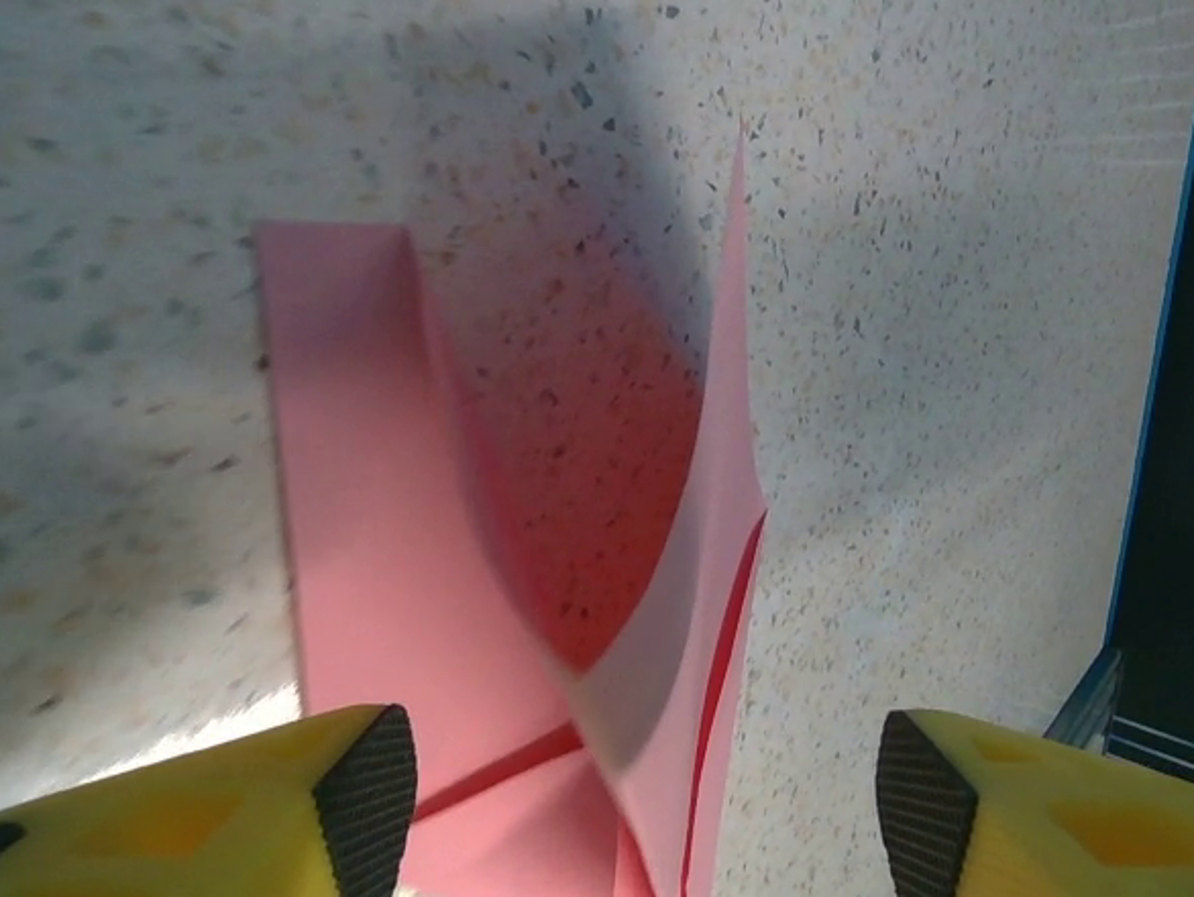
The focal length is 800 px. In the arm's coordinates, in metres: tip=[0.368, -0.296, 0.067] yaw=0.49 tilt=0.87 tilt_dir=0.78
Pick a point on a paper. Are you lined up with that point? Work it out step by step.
Paper: at (412, 582)
Where the gripper would land if lowered vertically: (397, 612)
Gap right in the image ≈ 0.003 m
Gap up in the image ≈ 0.004 m
Image right, in the arm's axes = (cos(yaw), sin(yaw)) = (cos(0.49), sin(0.49)) = (0.882, 0.471)
Image up, in the arm's axes = (-sin(yaw), cos(yaw)) = (-0.471, 0.882)
Move = gap right × image right + gap up × image up = 0.003 × (0.882, 0.471) + 0.004 × (-0.471, 0.882) = (0.001, 0.005) m
New position = tip + move = (0.368, -0.296) + (0.001, 0.005) = (0.369, -0.291) m
Distance to move = √(0.001² + 0.005²) = 0.005 m
Lined up (within 0.02 m)? 0.005 < 0.02, so yes
